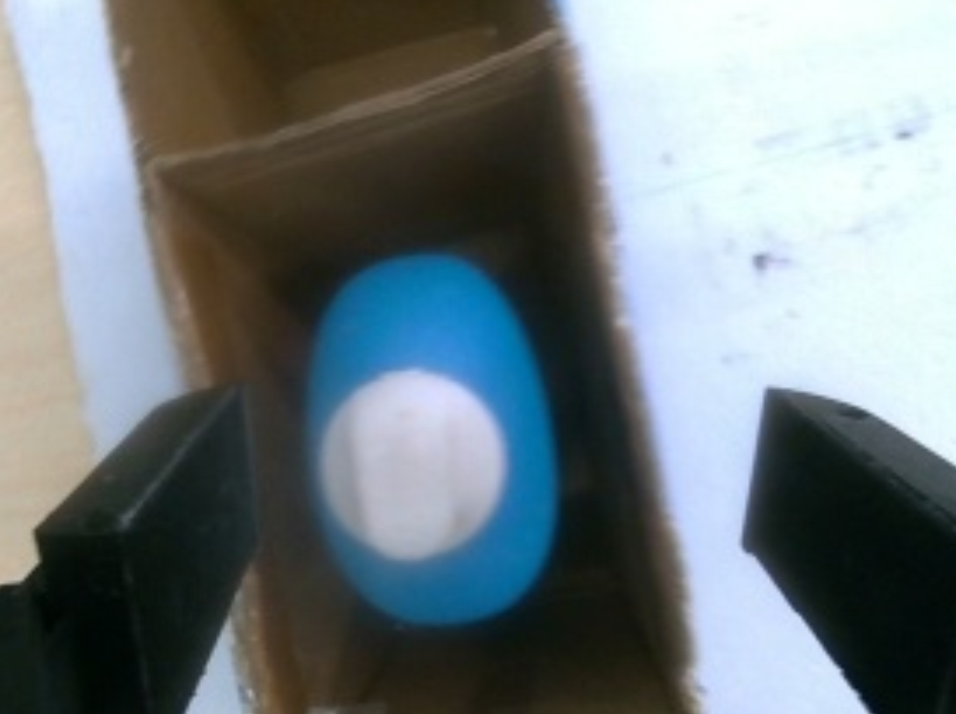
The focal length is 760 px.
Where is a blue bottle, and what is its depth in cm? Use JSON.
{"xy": [435, 439], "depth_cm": 12.7}
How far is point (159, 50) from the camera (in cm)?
19.1
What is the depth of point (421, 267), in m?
0.170
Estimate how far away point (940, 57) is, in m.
0.305
